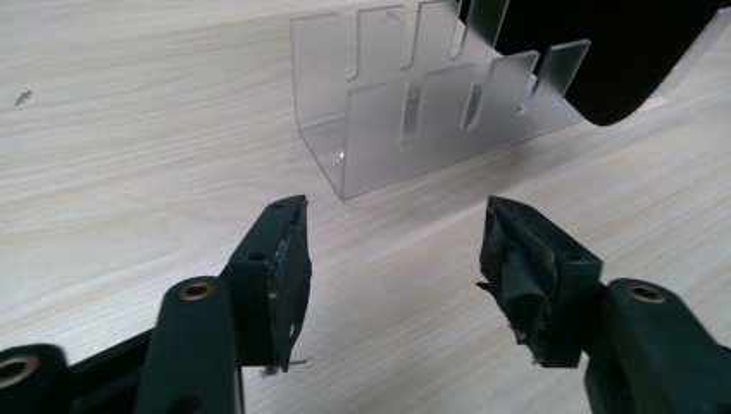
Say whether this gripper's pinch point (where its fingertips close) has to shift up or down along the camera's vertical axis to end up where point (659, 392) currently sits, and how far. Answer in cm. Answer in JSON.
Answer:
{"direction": "down", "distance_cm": 1.7}

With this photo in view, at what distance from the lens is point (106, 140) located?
223 mm

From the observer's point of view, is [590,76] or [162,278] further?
[590,76]

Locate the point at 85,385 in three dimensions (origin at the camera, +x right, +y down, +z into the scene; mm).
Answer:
(-46, 29, 61)

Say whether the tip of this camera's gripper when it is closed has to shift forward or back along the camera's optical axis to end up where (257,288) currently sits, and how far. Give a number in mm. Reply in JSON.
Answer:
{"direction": "back", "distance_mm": 41}

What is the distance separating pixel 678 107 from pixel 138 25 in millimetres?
445

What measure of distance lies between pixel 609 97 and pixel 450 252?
0.395 ft

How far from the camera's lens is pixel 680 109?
0.294 metres

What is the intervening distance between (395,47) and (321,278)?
0.141 meters

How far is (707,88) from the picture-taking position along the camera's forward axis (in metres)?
0.318

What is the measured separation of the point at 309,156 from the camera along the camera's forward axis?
230 millimetres

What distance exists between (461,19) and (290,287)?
0.226 meters

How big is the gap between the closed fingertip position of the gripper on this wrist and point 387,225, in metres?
0.088

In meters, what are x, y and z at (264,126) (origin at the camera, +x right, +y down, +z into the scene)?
(-0.066, -0.052, 0.243)

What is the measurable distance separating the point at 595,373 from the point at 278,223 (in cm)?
7.2

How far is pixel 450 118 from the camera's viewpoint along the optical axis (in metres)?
0.196

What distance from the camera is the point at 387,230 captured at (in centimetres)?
19.9

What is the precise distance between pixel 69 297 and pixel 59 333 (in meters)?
0.016

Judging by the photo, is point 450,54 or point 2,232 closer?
point 2,232

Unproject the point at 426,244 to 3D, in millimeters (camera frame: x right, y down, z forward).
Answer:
(32, 19, 196)

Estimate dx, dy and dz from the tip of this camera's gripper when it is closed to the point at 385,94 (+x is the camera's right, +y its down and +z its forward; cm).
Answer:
(-0.1, -5.6, 4.7)

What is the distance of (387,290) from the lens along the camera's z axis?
0.177m

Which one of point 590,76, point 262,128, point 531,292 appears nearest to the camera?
point 531,292

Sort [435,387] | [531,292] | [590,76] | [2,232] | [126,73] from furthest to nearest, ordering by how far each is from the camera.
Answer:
[126,73] → [590,76] → [2,232] → [435,387] → [531,292]

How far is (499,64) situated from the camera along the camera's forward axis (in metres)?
0.181

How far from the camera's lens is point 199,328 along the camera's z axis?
2.38 inches

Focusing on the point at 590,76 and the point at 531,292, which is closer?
the point at 531,292
